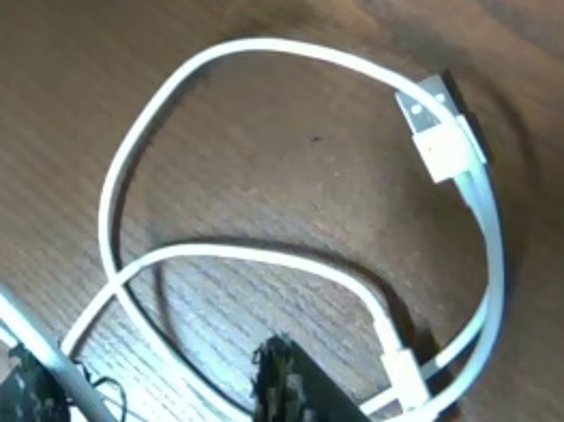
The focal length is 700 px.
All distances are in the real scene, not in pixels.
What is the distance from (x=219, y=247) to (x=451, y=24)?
0.086 metres

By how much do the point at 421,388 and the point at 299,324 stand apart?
0.033 m

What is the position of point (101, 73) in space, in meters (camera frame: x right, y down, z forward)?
(-0.056, -0.042, 0.208)

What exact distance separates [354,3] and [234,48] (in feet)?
0.116

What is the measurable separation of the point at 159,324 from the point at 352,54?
3.66 inches

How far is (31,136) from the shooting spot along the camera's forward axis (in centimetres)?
21.0

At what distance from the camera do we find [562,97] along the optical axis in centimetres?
18.8

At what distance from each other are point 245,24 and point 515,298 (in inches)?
4.00

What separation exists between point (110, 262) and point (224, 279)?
3.4 centimetres

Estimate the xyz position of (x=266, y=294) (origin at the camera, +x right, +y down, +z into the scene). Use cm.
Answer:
(-0.5, 2.3, 19.5)

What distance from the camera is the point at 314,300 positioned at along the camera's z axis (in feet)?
0.633

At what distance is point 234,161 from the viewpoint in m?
0.199

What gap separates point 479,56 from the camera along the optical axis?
19.2 cm

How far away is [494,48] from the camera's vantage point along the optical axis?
19.1 cm

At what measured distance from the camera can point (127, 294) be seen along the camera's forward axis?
0.201 metres

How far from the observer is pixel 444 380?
7.36 inches

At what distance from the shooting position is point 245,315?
0.195 metres

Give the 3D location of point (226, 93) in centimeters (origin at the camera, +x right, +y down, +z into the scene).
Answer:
(-1.7, -3.4, 20.2)
